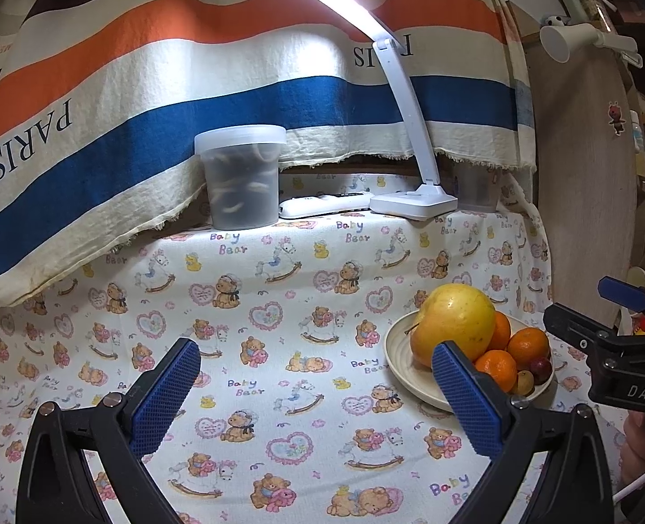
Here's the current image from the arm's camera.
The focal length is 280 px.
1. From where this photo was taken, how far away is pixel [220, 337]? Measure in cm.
28.0
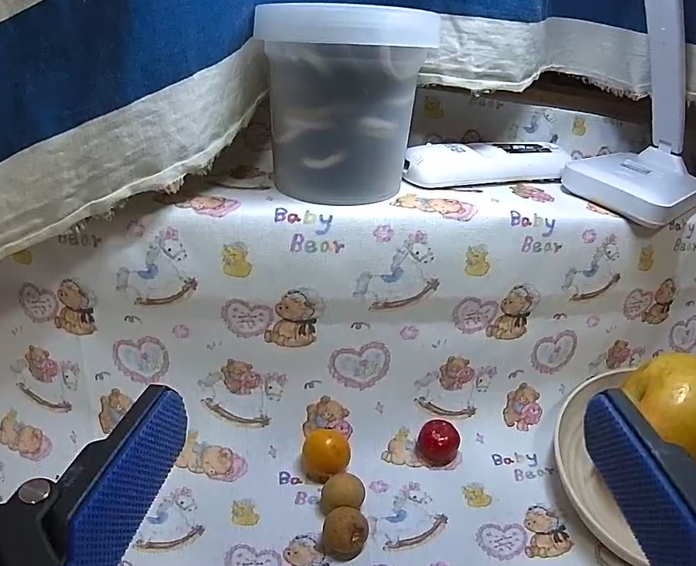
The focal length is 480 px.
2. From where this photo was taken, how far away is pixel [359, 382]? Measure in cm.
28.7
